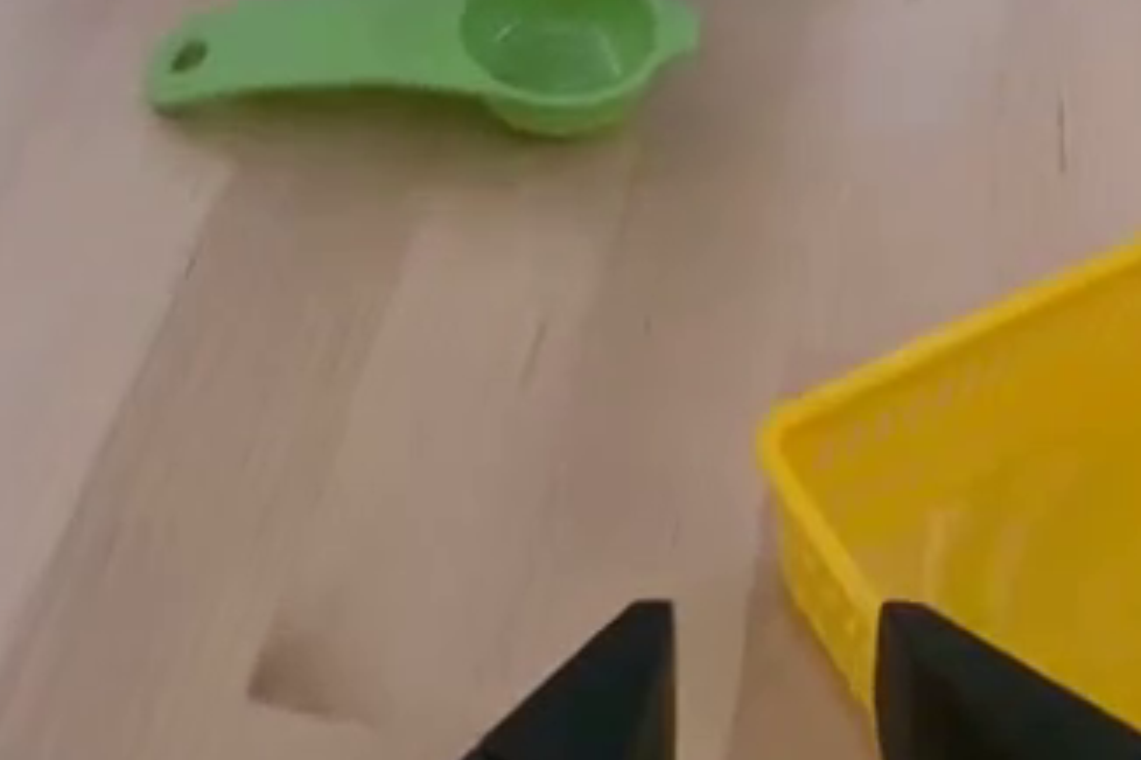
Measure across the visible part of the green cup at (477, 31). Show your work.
Physical span ≈ 12.0 cm
Endpoints: (201, 14), (690, 45)
Apparent span = √((690 − 201)² + (45 − 14)²) = 490 px
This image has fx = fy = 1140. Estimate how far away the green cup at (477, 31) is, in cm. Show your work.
Distance from the camera = focal length × physical span / apparent span = 1140 × 12.0 / 490 = 27.9 cm
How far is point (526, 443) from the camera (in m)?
0.242
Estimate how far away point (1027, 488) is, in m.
0.253
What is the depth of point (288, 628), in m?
0.216
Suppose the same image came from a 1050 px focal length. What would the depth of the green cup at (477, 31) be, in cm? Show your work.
Distance from the camera = focal length × physical span / apparent span = 1050 × 12.0 / 490 = 25.7 cm
